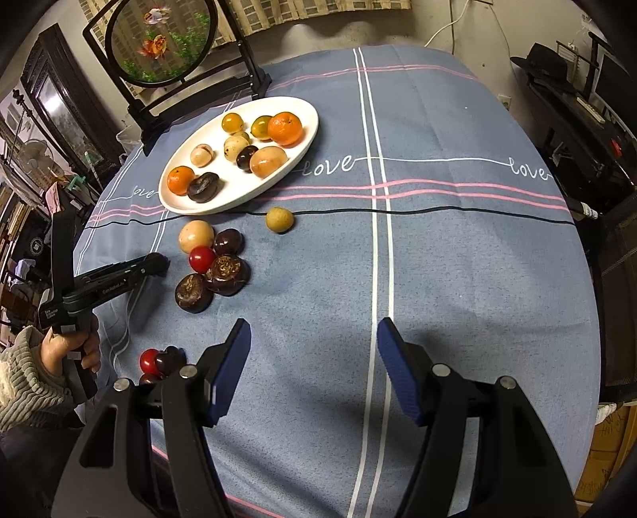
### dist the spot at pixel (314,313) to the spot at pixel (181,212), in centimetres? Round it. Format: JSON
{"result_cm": 20}

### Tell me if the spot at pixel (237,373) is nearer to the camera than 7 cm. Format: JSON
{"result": false}

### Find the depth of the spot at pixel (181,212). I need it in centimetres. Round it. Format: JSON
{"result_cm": 26}

